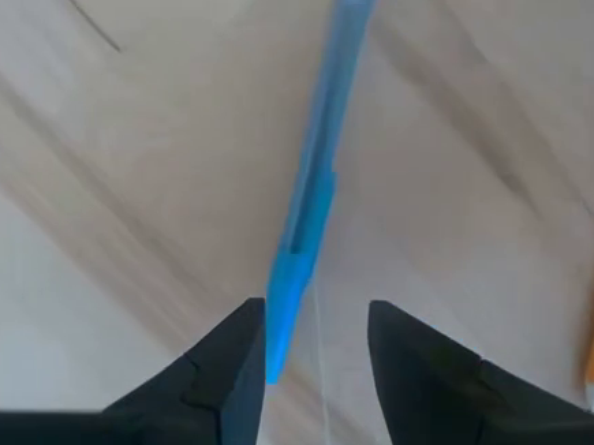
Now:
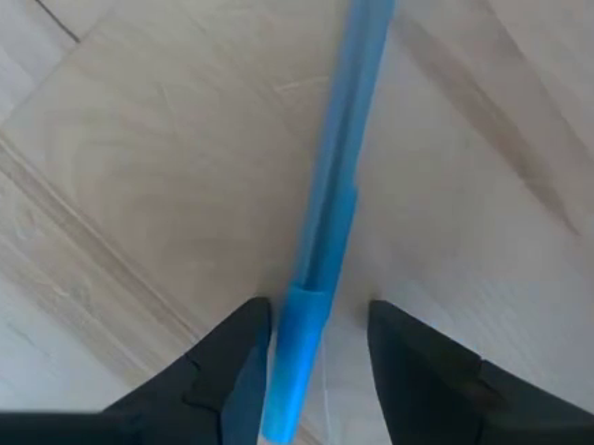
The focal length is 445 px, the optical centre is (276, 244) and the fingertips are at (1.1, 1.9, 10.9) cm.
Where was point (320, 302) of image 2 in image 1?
[304, 262]
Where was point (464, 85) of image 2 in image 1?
[437, 85]
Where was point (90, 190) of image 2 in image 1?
[123, 170]
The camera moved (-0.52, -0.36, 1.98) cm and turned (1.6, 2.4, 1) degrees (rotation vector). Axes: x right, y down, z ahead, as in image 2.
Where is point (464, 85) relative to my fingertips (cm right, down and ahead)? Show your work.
In image 1: (437, 85)
Lens distortion: small
With the camera's turn undone = (437, 85) rotated by (-1.6, -2.4, -1) degrees = (412, 98)
Shift in x = 412 − 464 = -52 px
Pixels from centre = 412 − 276 = 136 px
Depth = (focal length × move right − pixels from centre × move ahead) / shift = (445 × (-0.52) − 136 × 1.98) / (-52) = (-231.4 − 269.28) / (-52) = -500.68 / (-52) = 9.6 cm
Right of the camera = (x − centre x) × depth / focal length = (464 − 276) × 9.6 / 445 = 4.1 cm
Down from the camera = (y − centre y) × depth / focal length = (85 − 244) × 9.6 / 445 = -3.4 cm
From the fingertips = (right, down, depth) − fingertips = (4.1, -3.4, 9.6) − (1.1, 1.9, 10.9) = (3.0, -5.3, -1.3) cm
Is that point where the fingertips would close? no
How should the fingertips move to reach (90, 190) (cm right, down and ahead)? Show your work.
In image 1: (123, 170)
Lens distortion: small
With the camera's turn undone = (123, 170) rotated by (-1.6, -2.4, -1) degrees = (101, 185)
Shift in x = 101 − 90 = 11 px
Pixels from centre = 101 − 276 = -175 px
Depth = (focal length × move right − pixels from centre × move ahead) / shift = (445 × (-0.52) − (-175) × 1.98) / 11 = (-231.4 − (-346.5)) / 11 = 115.1 / 11 = 10.5 cm
Right of the camera = (x − centre x) × depth / focal length = (90 − 276) × 10.5 / 445 = -4.4 cm
Down from the camera = (y − centre y) × depth / focal length = (190 − 244) × 10.5 / 445 = -1.3 cm
From the fingertips = (right, down, depth) − fingertips = (-4.4, -1.3, 10.5) − (1.1, 1.9, 10.9) = (-5.5, -3.2, -0.4) cm
Is that point where the fingertips would close? no
